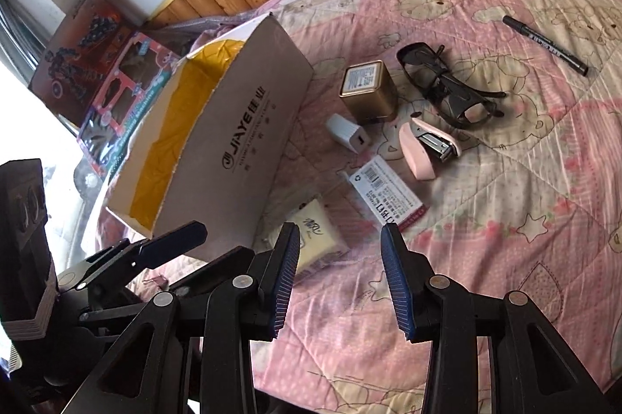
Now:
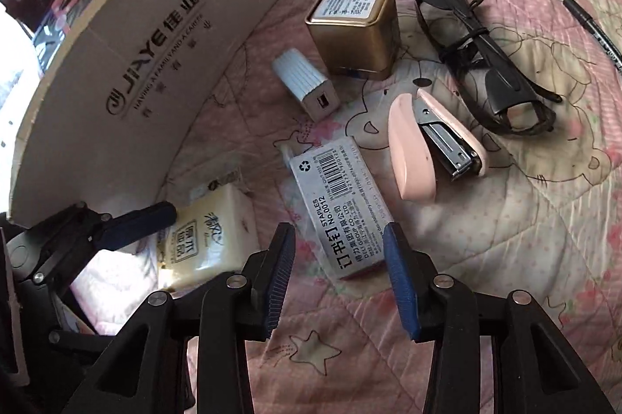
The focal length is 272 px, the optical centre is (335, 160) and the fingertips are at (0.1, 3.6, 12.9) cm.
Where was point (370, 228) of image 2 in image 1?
[400, 198]
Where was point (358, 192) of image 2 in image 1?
[390, 182]
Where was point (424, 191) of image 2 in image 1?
[426, 170]
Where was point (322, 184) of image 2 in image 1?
[369, 184]
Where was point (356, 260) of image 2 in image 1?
[396, 218]
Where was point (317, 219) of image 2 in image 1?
[371, 204]
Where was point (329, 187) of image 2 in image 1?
[373, 184]
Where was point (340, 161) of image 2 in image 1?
[376, 169]
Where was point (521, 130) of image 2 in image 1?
[477, 121]
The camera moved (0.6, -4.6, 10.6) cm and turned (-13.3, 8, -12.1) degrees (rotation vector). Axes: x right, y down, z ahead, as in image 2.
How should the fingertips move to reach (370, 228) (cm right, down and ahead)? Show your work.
In image 1: (400, 198)
Lens distortion: small
Corrected for the turn = (400, 198) rotated by (13.3, -8, 12.1) degrees = (358, 143)
Parallax in y = 143 - 228 = -85 px
Pixels from centre = 143 - 160 = -17 px
Depth = (focal length × move down - pixels from centre × move ahead) / parallax = (272 × (-4.6) - (-17) × 10.6) / (-85) = (-1251.2 - (-180.2)) / (-85) = -1071 / (-85) = 12.6 cm
Right of the camera ≈ 1.6 cm
Down from the camera ≈ 3.3 cm
Offset = (right, down, depth) - fingertips = (1.6, 3.3, 12.6) - (0.1, 3.6, 12.9) = (1.5, -0.3, -0.3) cm
Would the fingertips close on that exact spot? yes
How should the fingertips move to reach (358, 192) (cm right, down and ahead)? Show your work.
In image 1: (390, 182)
Lens distortion: small
Corrected for the turn = (390, 182) rotated by (13.3, -8, 12.1) degrees = (352, 126)
Parallax in y = 126 - 192 = -66 px
Pixels from centre = 126 - 160 = -34 px
Depth = (focal length × move down - pixels from centre × move ahead) / parallax = (272 × (-4.6) - (-34) × 10.6) / (-66) = (-1251.2 - (-360.4)) / (-66) = -890.8 / (-66) = 13.5 cm
Right of the camera = (x - centre x) × depth / focal length = (358 - 335) × 13.5 / 272 = 1.1 cm
Down from the camera = (y - centre y) × depth / focal length = (192 - 160) × 13.5 / 272 = 1.6 cm
Offset = (right, down, depth) - fingertips = (1.1, 1.6, 13.5) - (0.1, 3.6, 12.9) = (1.0, -2.0, 0.6) cm
Would the fingertips close on that exact spot? no
